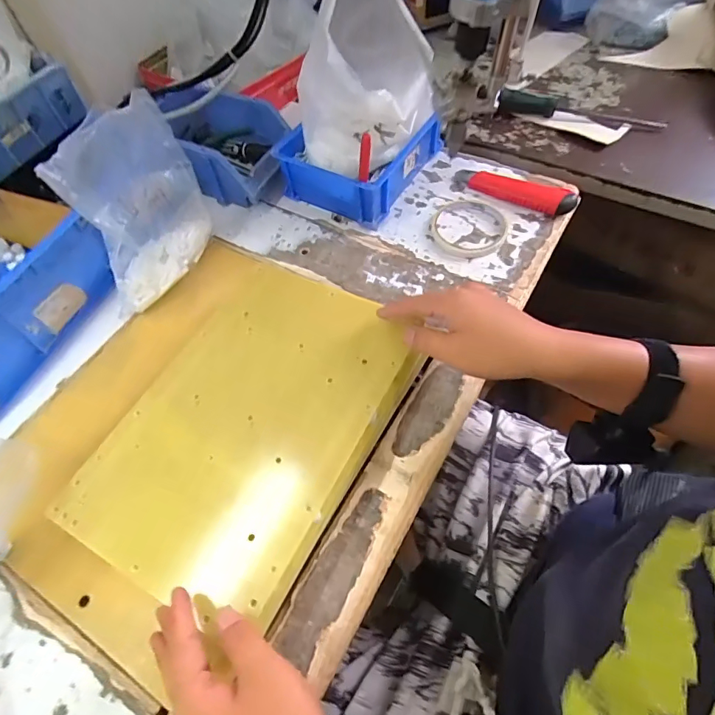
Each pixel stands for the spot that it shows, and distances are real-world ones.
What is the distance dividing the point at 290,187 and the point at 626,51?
60.4 cm

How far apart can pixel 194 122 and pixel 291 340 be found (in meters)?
0.395

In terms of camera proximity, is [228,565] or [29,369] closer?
[228,565]

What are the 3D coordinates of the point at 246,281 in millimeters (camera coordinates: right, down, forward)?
(-117, -80, 478)

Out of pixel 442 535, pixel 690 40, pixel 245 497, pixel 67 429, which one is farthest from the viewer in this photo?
pixel 690 40

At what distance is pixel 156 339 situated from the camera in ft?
1.571

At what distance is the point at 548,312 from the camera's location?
1.054m

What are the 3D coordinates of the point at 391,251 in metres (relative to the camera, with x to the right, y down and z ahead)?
(0.039, -0.122, 0.525)

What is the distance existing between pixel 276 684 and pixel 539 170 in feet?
1.976

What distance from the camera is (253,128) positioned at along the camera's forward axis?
583 mm

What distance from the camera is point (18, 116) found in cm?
46.5

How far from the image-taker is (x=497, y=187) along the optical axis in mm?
553

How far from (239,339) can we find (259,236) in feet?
0.570

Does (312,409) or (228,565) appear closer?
(228,565)

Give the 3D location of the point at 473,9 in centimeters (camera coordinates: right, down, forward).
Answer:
(8.5, -25.5, 33.2)

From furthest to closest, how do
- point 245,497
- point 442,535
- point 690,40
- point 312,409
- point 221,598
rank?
point 690,40 → point 442,535 → point 312,409 → point 245,497 → point 221,598

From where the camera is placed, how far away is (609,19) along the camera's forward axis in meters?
0.710

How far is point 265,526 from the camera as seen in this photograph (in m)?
0.336

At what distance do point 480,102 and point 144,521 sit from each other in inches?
18.31

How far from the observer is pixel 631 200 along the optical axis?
583 mm

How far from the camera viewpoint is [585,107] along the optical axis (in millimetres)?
659

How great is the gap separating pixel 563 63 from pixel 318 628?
2.798 ft

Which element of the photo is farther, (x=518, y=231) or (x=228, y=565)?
(x=518, y=231)
